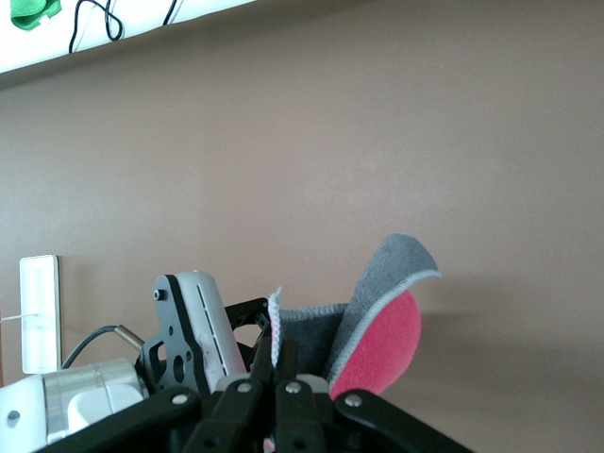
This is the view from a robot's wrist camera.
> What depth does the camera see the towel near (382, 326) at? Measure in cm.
21.0 cm
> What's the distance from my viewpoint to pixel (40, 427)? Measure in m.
0.240 m
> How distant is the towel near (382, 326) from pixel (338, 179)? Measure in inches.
13.7 in
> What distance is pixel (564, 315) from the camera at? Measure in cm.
42.0 cm
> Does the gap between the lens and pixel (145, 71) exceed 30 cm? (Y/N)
Y
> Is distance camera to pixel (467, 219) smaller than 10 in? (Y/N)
N
